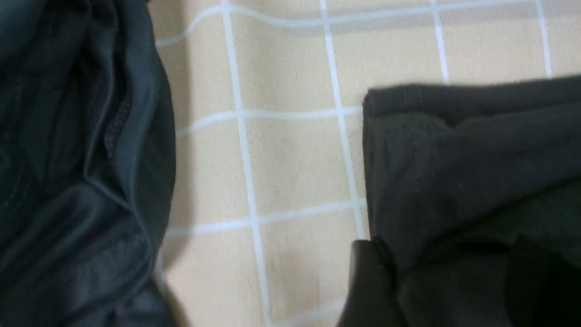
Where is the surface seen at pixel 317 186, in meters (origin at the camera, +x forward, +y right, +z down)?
(0.160, 0.010, 0.007)

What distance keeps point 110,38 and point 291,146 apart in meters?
0.073

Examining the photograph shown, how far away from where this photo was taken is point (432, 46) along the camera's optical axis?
0.566 ft

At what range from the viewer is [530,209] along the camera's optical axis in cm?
15.6

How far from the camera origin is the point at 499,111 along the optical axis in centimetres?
16.6

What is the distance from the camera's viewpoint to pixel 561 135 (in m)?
0.162

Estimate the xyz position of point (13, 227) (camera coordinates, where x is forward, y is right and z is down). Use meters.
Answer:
(0.134, -0.091, 0.019)

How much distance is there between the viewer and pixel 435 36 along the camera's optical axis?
6.82 inches

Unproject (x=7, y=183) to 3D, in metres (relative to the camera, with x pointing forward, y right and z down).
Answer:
(0.129, -0.089, 0.005)

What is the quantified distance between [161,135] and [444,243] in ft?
0.366

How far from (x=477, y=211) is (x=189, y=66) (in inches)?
4.87

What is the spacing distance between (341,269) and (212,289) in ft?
0.161

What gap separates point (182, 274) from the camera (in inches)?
6.04

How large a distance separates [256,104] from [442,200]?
0.079m

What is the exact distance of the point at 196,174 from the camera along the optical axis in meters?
0.156

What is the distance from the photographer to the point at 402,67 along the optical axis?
0.171 m

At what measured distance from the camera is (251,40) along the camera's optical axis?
157 millimetres

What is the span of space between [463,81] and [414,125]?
3.5 cm
